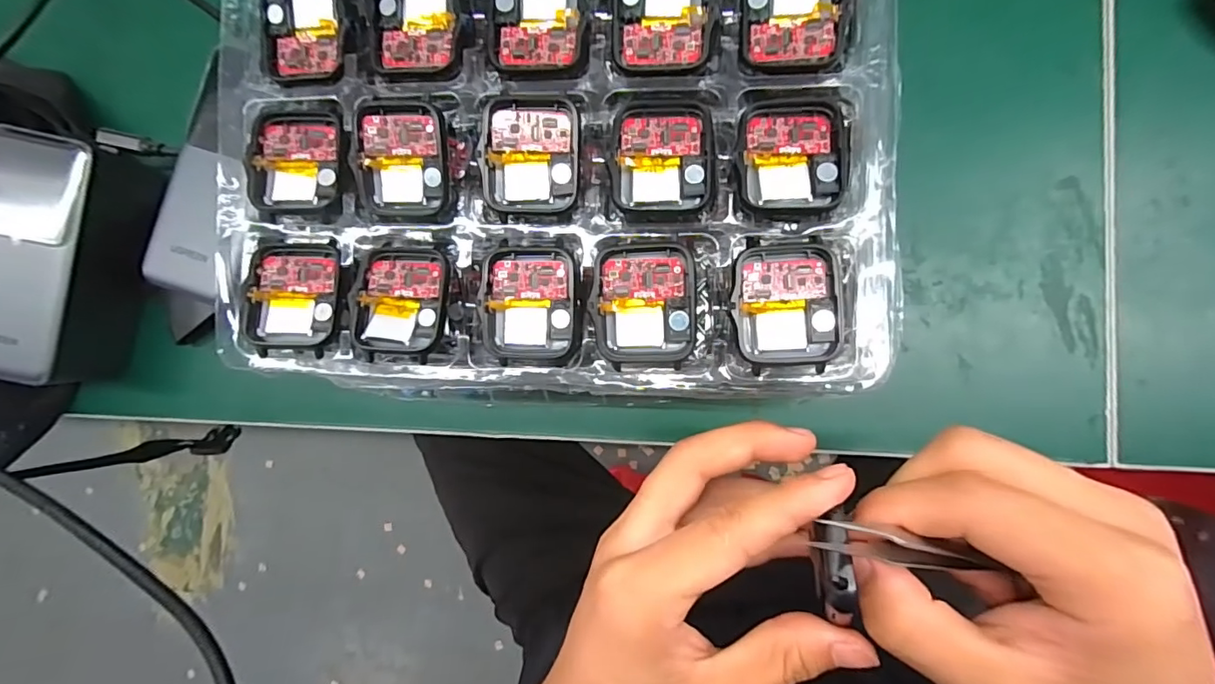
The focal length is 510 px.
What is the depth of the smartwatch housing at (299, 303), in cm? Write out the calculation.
Edges: (293, 247), (293, 348)
Real span: about 4.1 cm
Span in pixels = 348 - 247 = 101 px
Distance from the camera = focal length * real span / span in pixels = 510 * 4.1 / 101 = 20.7 cm
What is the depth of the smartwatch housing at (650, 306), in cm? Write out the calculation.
Edges: (643, 247), (643, 363)
Real span: about 4.3 cm
Span in pixels = 363 - 247 = 116 px
Distance from the camera = focal length * real span / span in pixels = 510 * 4.3 / 116 = 18.9 cm
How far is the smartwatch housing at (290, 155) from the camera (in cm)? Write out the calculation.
Edges: (295, 114), (295, 209)
Real span: about 3.9 cm
Span in pixels = 209 - 114 = 95 px
Distance from the camera = focal length * real span / span in pixels = 510 * 3.9 / 95 = 20.9 cm
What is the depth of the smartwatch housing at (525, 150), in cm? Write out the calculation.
Edges: (530, 102), (530, 212)
Real span: about 4.2 cm
Span in pixels = 212 - 102 = 110 px
Distance from the camera = focal length * real span / span in pixels = 510 * 4.2 / 110 = 19.5 cm
